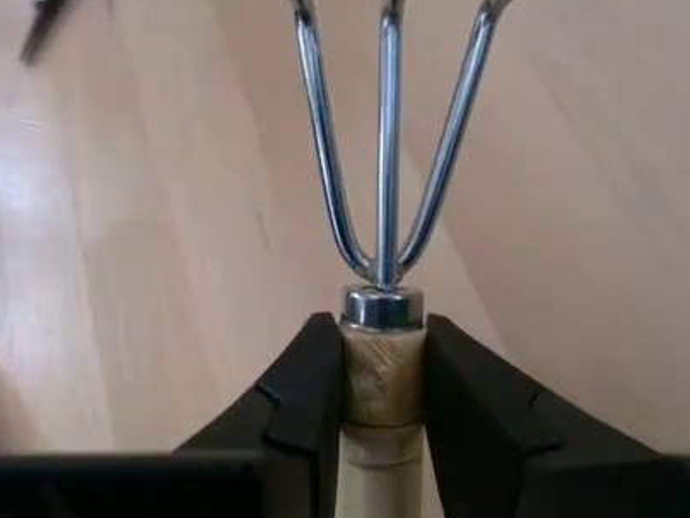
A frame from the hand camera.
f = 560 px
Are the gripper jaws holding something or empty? The jaws are closed around the handle of a tool.
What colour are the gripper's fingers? Black
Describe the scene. A black gripper holds a hand tool with a wooden handle and three shiny metal prongs. Below it is a pale, wood-look surface. A blurry dark object is partly visible at the top left.
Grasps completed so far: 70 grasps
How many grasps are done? 70 grasps
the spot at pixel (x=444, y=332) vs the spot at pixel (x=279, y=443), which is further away The spot at pixel (x=444, y=332)
